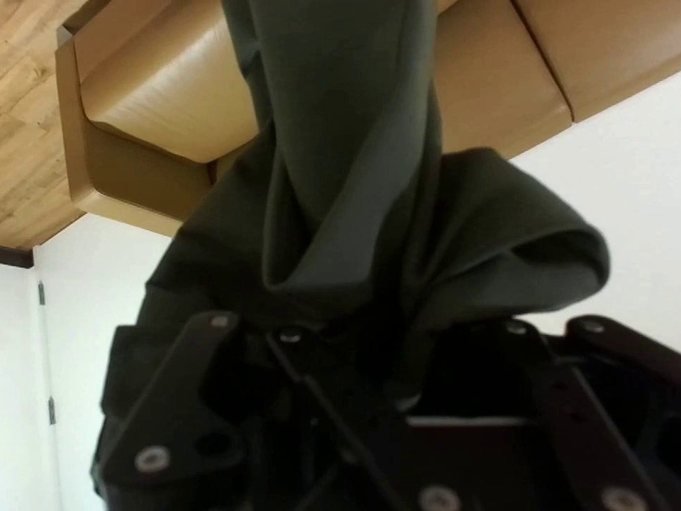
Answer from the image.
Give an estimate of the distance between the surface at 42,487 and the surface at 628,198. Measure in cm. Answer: 265.9cm
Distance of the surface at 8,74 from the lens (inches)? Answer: 70.8in
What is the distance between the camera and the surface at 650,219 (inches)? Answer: 57.3in
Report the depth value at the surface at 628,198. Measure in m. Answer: 1.492m
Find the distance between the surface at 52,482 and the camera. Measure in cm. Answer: 241.1cm
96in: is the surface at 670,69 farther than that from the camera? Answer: no
